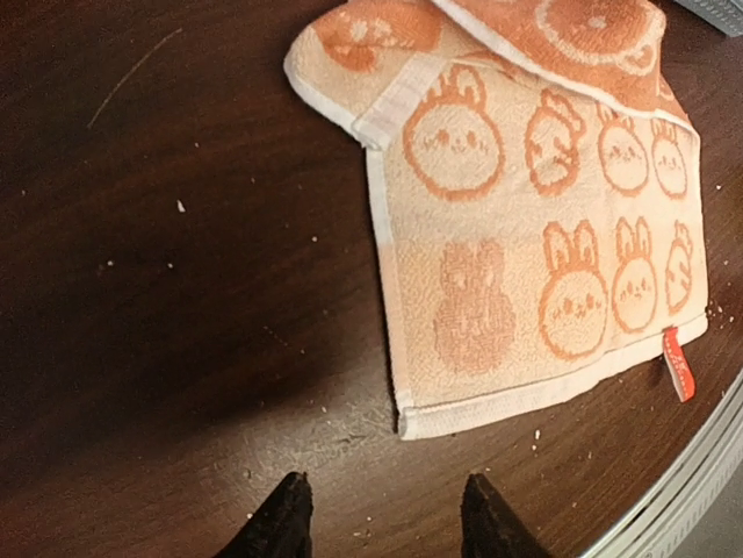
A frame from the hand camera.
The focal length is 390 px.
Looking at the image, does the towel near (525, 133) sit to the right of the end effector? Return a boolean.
True
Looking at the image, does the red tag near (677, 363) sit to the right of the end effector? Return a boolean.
True
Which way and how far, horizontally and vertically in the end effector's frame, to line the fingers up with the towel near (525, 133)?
Aligning the claw with the towel near (525, 133) in the end effector's frame takes 6.7 cm right and 8.6 cm up.
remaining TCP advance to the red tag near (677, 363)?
Around 10.4 cm to go.
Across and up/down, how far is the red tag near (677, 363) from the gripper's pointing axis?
The gripper should go 19.1 cm right and 4.0 cm down.
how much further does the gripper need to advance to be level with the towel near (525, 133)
About 12.4 cm.
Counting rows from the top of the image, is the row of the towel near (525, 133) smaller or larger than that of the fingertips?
The row number is smaller for the towel near (525, 133).
